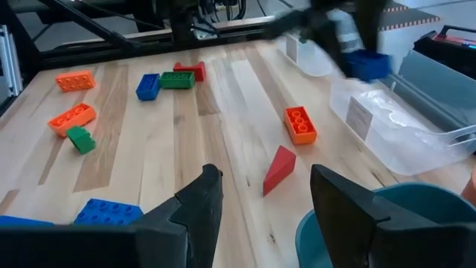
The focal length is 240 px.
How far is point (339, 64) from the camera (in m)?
0.292
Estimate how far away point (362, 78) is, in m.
0.278
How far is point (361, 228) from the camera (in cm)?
6.8
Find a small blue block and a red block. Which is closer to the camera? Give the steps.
Small blue block: at (147, 89), depth ≈ 45.2 cm
Red block: at (281, 168), depth ≈ 29.5 cm
Depths: 29.5 < 45.2
Closer: red block
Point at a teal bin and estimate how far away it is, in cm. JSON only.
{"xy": [433, 202], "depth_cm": 20.6}
